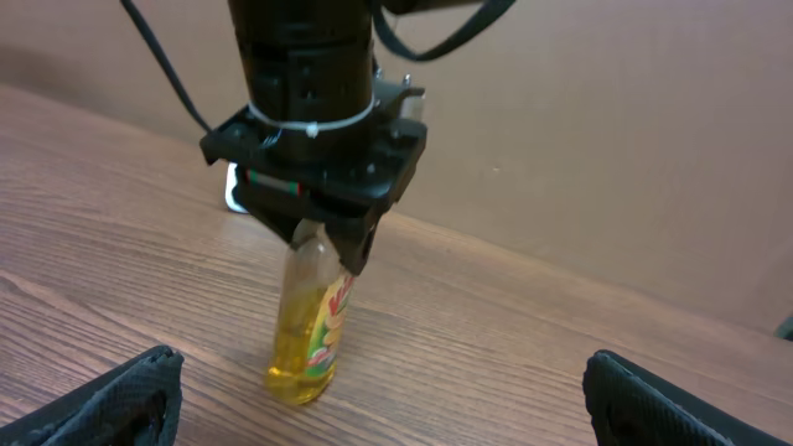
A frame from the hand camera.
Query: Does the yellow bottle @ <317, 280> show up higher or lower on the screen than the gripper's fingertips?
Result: Higher
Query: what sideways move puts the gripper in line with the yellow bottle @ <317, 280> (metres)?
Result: Left: 0.046 metres
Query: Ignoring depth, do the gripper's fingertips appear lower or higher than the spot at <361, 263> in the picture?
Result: Lower
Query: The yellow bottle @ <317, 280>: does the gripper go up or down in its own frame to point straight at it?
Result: Down
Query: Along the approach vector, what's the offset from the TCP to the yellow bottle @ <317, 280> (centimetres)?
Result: 13.4 centimetres
